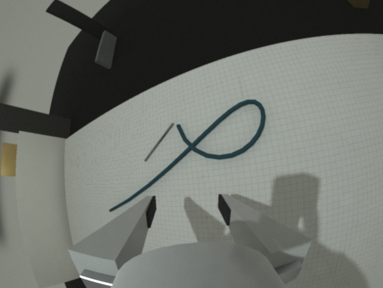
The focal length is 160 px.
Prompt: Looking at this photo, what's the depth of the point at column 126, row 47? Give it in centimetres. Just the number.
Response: 157.6

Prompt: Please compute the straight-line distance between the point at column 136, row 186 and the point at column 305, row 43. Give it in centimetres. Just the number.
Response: 37.2

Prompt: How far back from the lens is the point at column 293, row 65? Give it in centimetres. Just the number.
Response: 17.6

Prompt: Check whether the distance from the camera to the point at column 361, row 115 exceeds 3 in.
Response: Yes.

